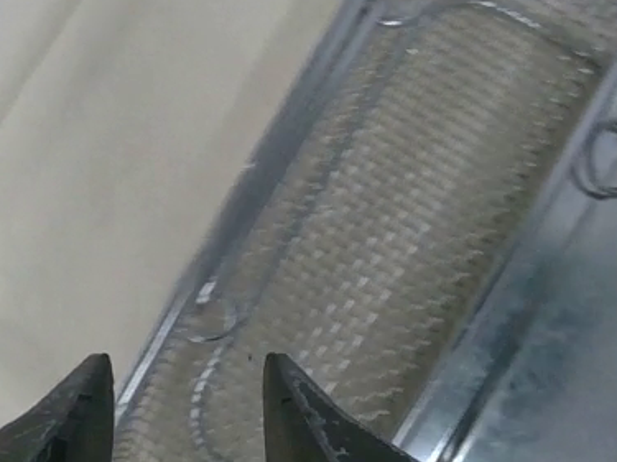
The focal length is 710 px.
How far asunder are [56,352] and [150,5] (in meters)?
0.141

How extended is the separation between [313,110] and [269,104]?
1.8cm

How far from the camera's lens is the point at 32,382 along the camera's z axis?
263mm

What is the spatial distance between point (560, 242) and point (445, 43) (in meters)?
0.088

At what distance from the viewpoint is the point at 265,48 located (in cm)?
28.3

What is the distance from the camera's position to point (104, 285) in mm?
269

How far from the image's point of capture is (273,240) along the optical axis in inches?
10.86

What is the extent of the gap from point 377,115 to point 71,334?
146 mm

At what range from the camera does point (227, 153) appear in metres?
0.278

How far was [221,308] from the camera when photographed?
10.64 inches

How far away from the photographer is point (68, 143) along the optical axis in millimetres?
271

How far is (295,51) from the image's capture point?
284 mm

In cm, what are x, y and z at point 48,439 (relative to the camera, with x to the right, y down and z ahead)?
(-3.5, 2.8, 9.0)

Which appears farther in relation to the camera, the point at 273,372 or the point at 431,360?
the point at 431,360

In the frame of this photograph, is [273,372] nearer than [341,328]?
Yes

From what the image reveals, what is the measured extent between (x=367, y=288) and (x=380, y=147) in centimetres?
5.5

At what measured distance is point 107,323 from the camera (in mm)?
268

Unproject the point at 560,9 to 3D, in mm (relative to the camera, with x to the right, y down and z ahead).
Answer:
(95, -86, 295)

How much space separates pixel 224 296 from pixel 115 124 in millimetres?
80

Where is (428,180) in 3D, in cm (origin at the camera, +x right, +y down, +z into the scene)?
(4.5, -1.9, 28.5)
